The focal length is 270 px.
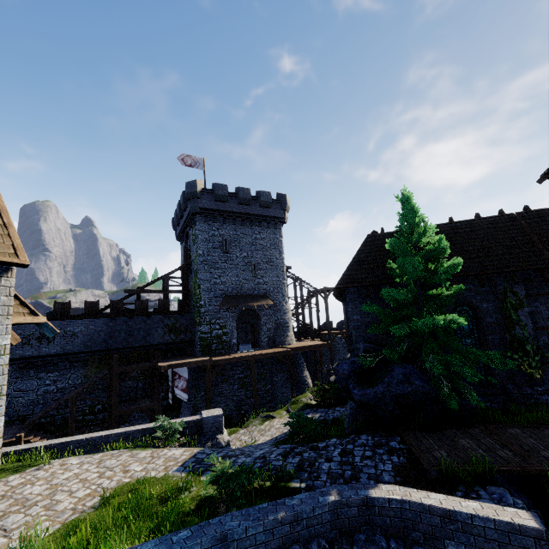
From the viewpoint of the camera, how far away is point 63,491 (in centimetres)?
793

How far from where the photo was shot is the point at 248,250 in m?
29.4

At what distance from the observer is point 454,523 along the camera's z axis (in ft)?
17.3

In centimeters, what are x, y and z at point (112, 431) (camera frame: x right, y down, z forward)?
(-743, 719, 1261)

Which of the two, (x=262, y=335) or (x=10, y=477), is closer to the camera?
(x=10, y=477)

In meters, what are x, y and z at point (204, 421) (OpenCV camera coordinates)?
(-3.40, 7.15, 13.34)

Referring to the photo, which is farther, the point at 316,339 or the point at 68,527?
the point at 316,339

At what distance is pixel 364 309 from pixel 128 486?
33.7ft

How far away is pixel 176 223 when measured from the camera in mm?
34031

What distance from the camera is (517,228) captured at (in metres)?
13.9

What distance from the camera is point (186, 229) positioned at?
104ft

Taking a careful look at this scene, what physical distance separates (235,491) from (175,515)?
143cm

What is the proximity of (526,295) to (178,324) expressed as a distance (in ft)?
83.9

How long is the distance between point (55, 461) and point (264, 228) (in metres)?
25.0

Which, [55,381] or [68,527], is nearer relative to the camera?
[68,527]

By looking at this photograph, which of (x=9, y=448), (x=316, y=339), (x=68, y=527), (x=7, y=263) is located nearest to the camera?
(x=7, y=263)

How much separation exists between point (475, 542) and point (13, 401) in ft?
91.3

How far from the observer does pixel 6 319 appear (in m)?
5.33

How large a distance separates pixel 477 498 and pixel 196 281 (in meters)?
24.6

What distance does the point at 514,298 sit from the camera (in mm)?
12625

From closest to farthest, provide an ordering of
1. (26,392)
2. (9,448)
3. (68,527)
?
(68,527), (9,448), (26,392)

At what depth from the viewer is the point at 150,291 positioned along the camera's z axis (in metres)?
27.2

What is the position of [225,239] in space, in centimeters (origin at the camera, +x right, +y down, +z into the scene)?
(-509, -359, 2833)
